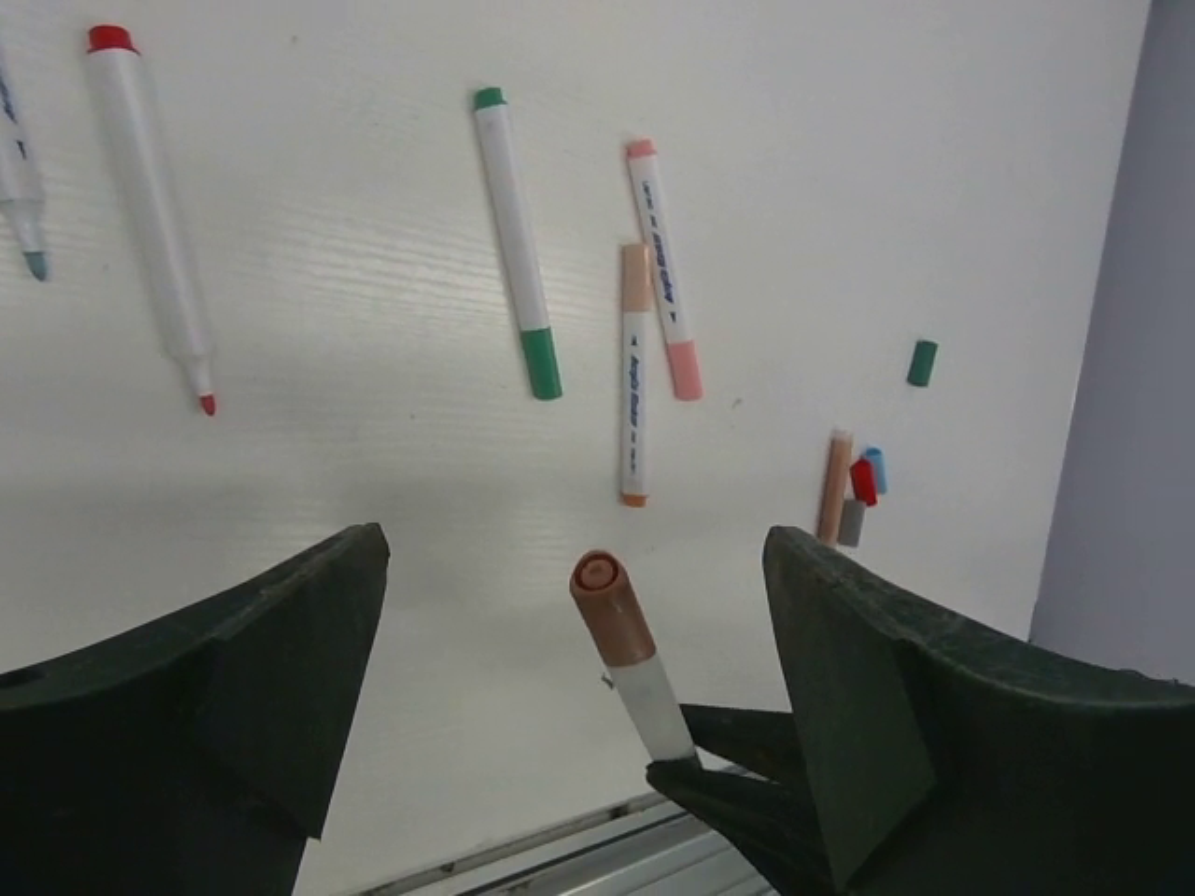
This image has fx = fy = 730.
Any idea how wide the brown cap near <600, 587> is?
12 mm
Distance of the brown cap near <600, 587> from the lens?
151 mm
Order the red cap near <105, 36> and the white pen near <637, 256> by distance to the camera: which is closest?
The red cap
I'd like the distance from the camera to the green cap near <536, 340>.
302 mm
